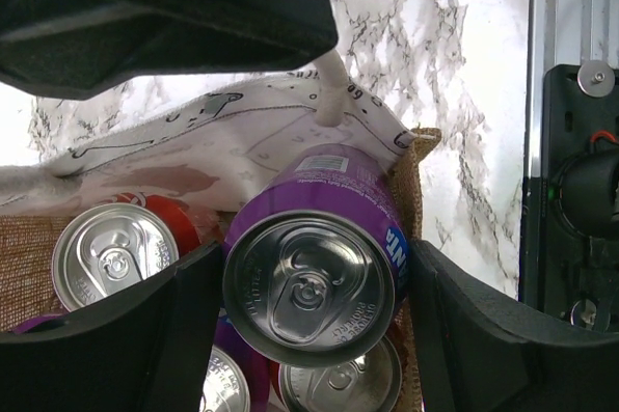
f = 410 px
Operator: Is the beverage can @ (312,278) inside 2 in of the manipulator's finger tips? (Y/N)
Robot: Y
